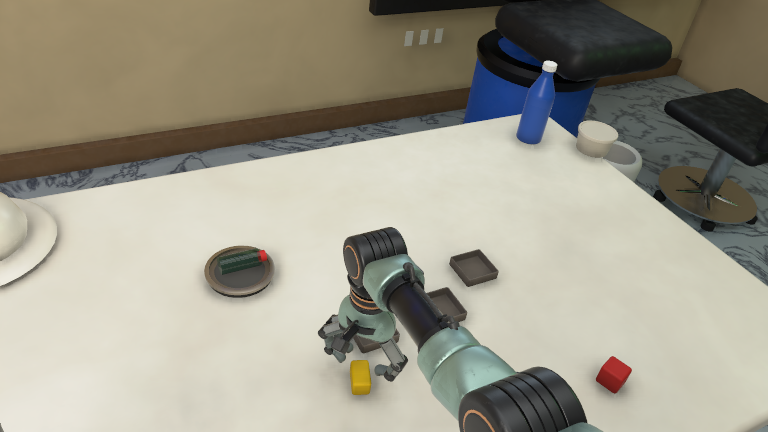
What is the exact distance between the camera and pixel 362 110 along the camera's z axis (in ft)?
10.000

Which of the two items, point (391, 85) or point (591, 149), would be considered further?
point (391, 85)

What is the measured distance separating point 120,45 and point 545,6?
1.640m

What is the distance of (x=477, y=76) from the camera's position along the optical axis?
2.445m

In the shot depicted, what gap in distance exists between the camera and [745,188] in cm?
302.9

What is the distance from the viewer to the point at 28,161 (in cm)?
244.3

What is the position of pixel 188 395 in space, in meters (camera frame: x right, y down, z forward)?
(-0.300, 0.276, 0.940)

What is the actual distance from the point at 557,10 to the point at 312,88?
3.851ft

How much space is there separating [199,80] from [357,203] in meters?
1.553

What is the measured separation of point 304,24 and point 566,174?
1573 millimetres

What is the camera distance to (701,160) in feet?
10.495

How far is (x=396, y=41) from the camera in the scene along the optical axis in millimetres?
2953

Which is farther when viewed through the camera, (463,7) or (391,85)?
(391,85)

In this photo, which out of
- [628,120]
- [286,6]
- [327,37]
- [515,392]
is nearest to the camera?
[515,392]

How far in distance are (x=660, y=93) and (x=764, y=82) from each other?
55.0 centimetres

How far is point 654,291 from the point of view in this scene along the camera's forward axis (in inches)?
48.87

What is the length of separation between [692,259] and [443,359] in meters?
0.913

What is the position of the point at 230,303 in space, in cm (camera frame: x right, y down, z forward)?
(-27.4, 15.6, 109.4)

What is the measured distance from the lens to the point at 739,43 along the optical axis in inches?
143.10

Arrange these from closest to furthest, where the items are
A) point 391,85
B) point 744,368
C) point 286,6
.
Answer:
point 744,368
point 286,6
point 391,85

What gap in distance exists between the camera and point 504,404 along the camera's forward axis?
1.819ft

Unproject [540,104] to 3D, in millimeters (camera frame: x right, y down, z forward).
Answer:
(401, -286, 1568)

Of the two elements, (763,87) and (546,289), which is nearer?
(546,289)
